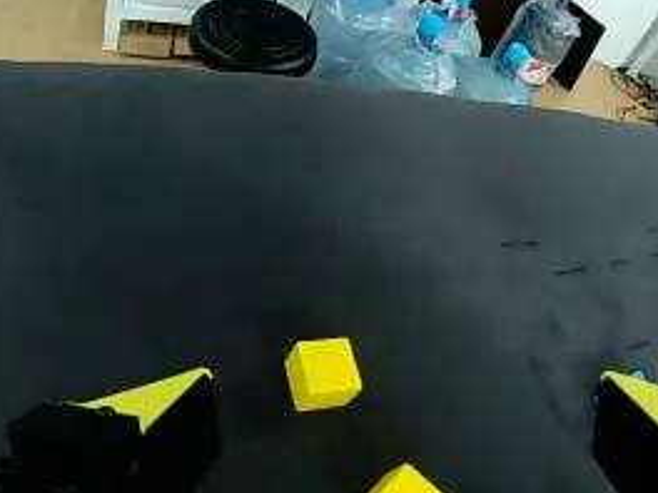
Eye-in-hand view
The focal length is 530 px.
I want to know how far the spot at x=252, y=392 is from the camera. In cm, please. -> Depth: 27.8 cm.
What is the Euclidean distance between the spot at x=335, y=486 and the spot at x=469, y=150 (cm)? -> They're about 32.8 cm apart.
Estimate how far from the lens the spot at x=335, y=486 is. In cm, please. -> It's roughly 25.9 cm from the lens.
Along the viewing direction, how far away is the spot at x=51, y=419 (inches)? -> Somewhere near 2.9 in.
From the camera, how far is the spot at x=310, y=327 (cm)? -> Close to 31.3 cm.
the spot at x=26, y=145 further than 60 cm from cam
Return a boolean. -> False
